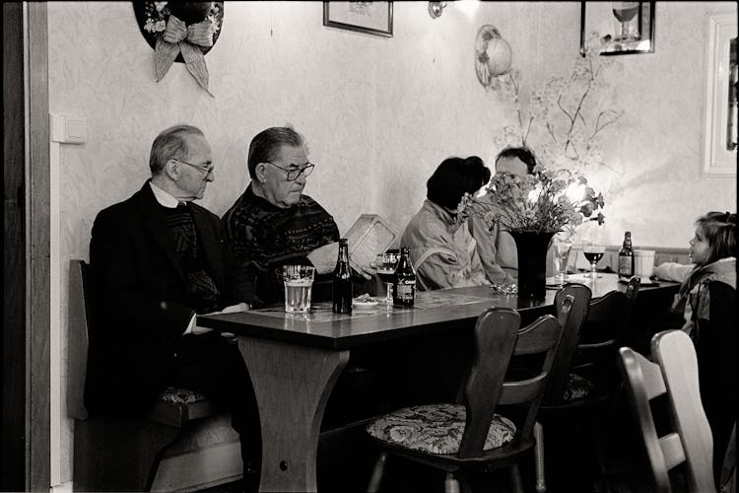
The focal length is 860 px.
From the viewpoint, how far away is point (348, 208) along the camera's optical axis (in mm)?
4609

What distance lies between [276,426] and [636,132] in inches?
152

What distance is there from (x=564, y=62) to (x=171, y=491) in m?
3.89

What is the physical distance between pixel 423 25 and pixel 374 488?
3.16m

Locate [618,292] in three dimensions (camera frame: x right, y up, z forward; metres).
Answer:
(0.89, -0.16, 3.08)

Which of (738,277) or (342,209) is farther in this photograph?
(342,209)

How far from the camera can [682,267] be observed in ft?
14.5

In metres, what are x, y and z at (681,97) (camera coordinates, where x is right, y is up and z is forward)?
(1.96, 0.94, 5.43)

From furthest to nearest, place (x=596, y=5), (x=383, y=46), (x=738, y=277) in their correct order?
(x=596, y=5) → (x=383, y=46) → (x=738, y=277)

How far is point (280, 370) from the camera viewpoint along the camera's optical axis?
98.4 inches

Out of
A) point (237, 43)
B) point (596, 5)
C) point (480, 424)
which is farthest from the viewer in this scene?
point (596, 5)

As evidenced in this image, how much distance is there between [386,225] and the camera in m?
3.76

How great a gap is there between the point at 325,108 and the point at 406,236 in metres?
0.78

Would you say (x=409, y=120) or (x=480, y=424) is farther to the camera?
(x=409, y=120)

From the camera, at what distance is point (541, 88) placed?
226 inches

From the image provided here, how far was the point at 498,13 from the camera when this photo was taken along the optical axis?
5605mm

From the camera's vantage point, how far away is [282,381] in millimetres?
2496

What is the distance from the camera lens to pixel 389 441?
2.52 meters

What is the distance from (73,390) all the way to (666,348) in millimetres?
2356

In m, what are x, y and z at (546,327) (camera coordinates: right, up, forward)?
(0.50, -0.23, 2.46)

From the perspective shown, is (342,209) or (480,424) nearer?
(480,424)

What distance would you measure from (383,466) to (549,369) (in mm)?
577

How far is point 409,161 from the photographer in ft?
16.4
